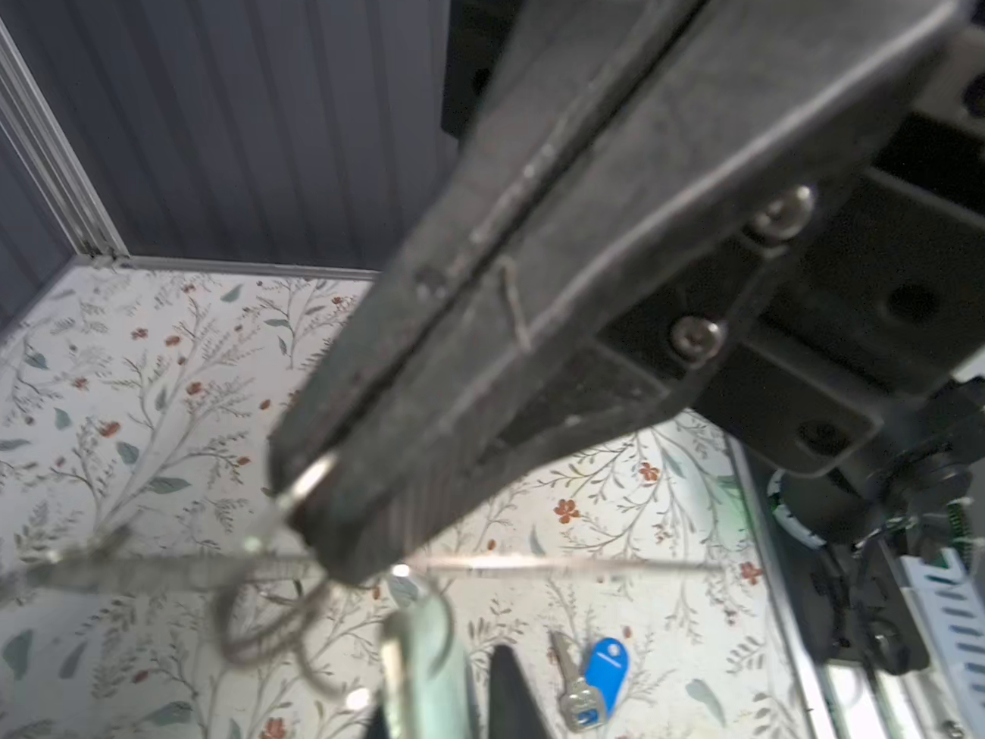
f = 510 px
> How distant is the blue tag at pixel x=610, y=659 from the gripper fingertips? Answer in cm. Just the number.
26.2
